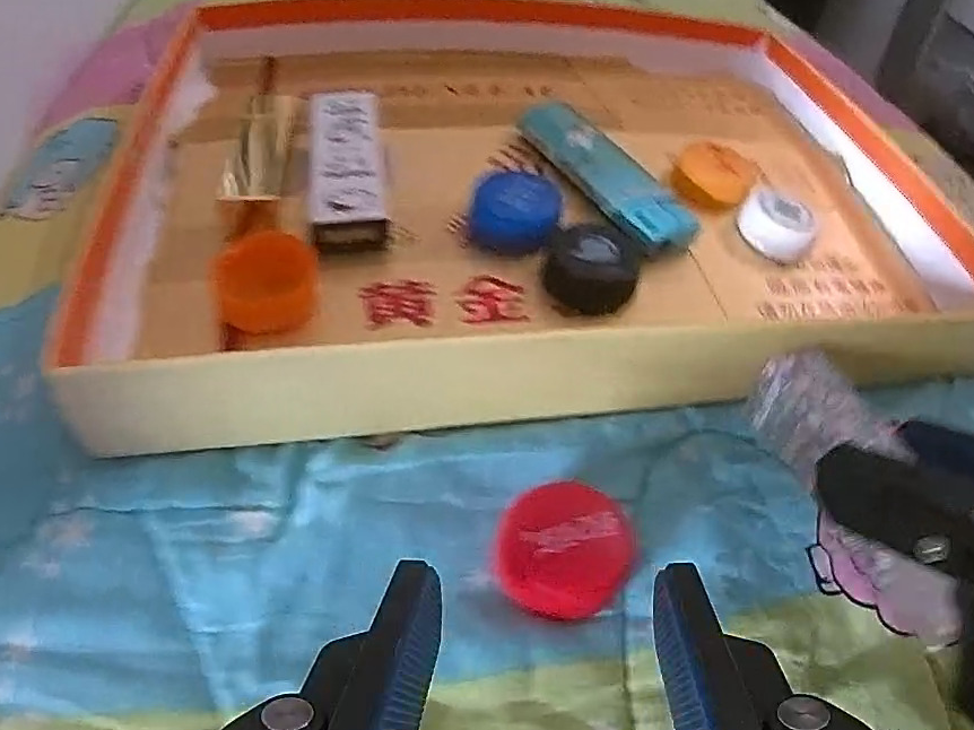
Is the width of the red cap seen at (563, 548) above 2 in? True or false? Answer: False.
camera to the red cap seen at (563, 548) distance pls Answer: It's roughly 14.6 cm from the lens.
